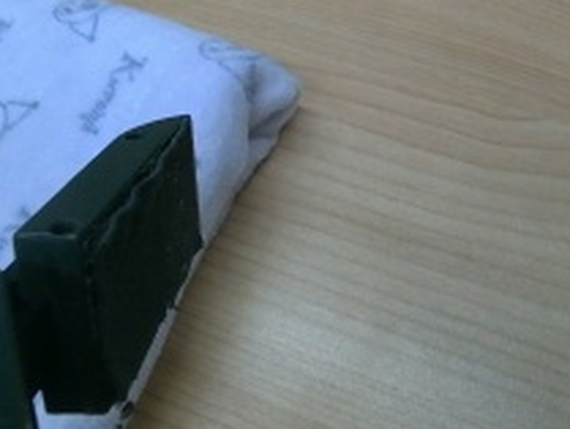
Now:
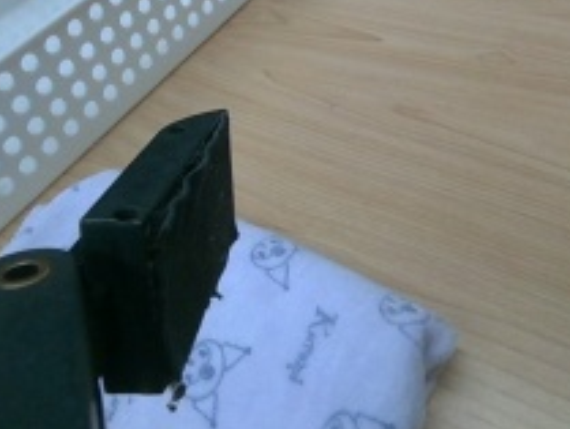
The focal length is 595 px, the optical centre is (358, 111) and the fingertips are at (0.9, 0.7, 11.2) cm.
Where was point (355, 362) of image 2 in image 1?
[161, 99]
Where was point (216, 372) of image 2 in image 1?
out of view
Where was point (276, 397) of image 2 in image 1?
[63, 149]
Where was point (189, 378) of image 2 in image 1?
out of view
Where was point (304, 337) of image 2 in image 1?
[104, 84]
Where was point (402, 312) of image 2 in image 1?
[226, 51]
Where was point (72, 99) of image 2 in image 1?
out of view
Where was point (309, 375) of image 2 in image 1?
[106, 123]
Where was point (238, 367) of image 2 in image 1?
[22, 124]
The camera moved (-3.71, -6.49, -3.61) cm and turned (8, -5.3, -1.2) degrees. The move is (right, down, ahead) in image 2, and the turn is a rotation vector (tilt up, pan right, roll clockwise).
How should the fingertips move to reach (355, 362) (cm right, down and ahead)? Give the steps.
In image 1: (161, 99)
Lens distortion: small
Corrected for the turn = (161, 99) rotated by (-8, 5.3, 1.2) degrees = (219, 178)
Shift in y = 178 − 362 = -184 px
Pixels from centre = 178 − 111 = 67 px
Depth = (focal length × move down − pixels from centre × move ahead) ÷ shift = (595 × (-6.49) − 67 × (-3.61)) ÷ (-184) = (-3861.55 − (-241.87)) ÷ (-184) = -3619.68 ÷ (-184) = 19.7 cm
Right of the camera = (x − centre x) × depth ÷ focal length = (355 − 358) × 19.7 ÷ 595 = -0.1 cm
Down from the camera = (y − centre y) × depth ÷ focal length = (362 − 111) × 19.7 ÷ 595 = 8.3 cm
Offset = (right, down, depth) − fingertips = (-0.1, 8.3, 19.7) − (0.9, 0.7, 11.2) = (-1.0, 7.6, 8.5) cm
Between the fingers? no
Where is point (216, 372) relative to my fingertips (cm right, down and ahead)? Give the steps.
In image 1: out of view, so can't triangulate
Estimated depth ≈ 20.8 cm
Right of the camera = (x − centre x) × depth ÷ focal length = (216 − 358) × 20.8 ÷ 595 = -5.0 cm
Down from the camera = (y − centre y) × depth ÷ focal length = (372 − 111) × 20.8 ÷ 595 = 9.1 cm
Offset = (right, down, depth) − fingertips = (-5.0, 9.1, 20.8) − (0.9, 0.7, 11.2) = (-5.9, 8.4, 9.6) cm
Between the fingers? no
